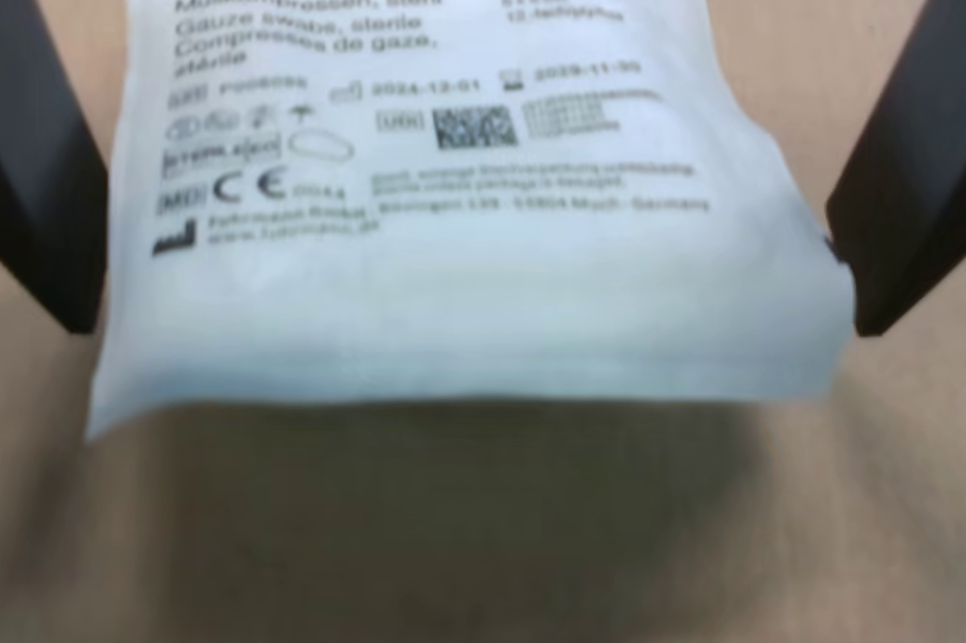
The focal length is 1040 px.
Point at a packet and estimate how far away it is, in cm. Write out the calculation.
Position in the image: (411, 175)
Edge pixels: (113, 187), (814, 218)
Apparent size = √((814 - 113)² + (218 - 187)²) = 702 px
Physical size ≈ 7.0 cm
Distance = focal length · physical size / apparent size = 1040 · 7.0 / 702 = 10.4 cm
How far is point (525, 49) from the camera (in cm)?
11.6
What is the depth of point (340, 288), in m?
0.092
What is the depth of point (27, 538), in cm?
10.5
